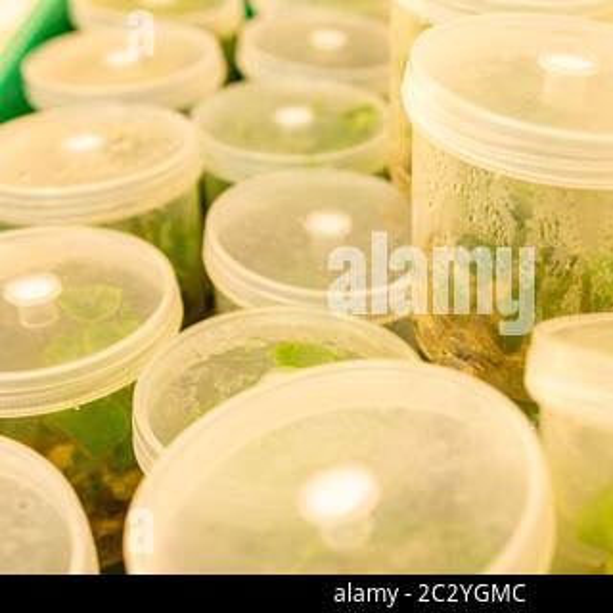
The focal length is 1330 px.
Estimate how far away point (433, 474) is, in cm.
28.3
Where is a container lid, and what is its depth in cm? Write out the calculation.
Position in the image: (353, 479)
Edges: (135, 499), (544, 472)
Size in pixels = sqrt((544 - 135)**2 + (499 - 472)**2) = 410 px
Physical size ~ 8.7 cm
Depth = focal length * physical size / size in pixels = 1330 * 8.7 / 410 = 28.2 cm
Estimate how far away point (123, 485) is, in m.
0.367
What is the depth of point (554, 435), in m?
0.288
